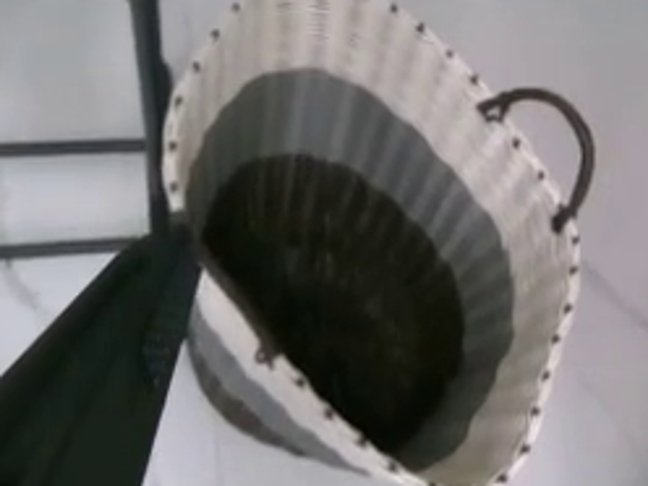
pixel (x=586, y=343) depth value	1233 mm
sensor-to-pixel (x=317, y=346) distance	1167 mm
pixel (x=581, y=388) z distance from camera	1208 mm
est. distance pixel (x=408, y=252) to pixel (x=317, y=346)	183 mm
